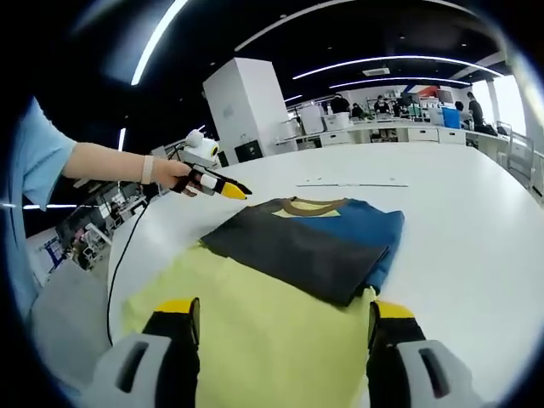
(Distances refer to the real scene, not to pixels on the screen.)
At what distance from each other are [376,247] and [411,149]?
0.655m

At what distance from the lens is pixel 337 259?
0.193 m

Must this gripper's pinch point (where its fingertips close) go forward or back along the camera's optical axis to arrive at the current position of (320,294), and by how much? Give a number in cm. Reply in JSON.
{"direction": "forward", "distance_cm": 3.7}

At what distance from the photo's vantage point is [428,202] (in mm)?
239

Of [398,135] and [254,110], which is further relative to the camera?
[398,135]

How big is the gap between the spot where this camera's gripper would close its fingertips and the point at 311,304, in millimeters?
48

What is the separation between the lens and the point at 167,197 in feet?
3.903

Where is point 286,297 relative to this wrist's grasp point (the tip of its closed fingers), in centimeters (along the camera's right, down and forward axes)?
(-0.7, 3.0, 5.0)

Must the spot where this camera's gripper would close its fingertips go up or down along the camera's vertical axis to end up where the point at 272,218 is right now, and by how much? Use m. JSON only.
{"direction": "up", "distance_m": 0.053}

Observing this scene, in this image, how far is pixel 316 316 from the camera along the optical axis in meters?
0.147

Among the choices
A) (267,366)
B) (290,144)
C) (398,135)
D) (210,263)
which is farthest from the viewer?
(398,135)

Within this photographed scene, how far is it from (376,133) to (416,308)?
4963 millimetres

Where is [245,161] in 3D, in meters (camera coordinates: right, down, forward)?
(-0.570, -0.886, 2.658)

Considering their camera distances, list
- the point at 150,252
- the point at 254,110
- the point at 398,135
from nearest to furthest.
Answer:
the point at 150,252
the point at 254,110
the point at 398,135

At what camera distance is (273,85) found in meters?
2.635

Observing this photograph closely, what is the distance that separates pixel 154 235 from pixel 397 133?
16.067 ft

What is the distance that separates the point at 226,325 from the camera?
16.0 centimetres

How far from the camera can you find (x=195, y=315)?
0.085 m

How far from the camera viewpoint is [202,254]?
0.988ft

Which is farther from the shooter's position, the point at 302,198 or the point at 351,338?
the point at 302,198

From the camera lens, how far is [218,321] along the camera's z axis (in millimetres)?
166

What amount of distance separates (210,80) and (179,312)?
368.2 centimetres

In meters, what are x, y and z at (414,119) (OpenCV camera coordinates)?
(3.833, -2.852, 3.535)

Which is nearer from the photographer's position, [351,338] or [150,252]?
[351,338]

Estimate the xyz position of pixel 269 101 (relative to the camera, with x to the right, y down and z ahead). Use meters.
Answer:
(-0.208, -2.018, 2.633)

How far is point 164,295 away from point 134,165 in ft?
0.855

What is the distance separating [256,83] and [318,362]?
10.775 ft
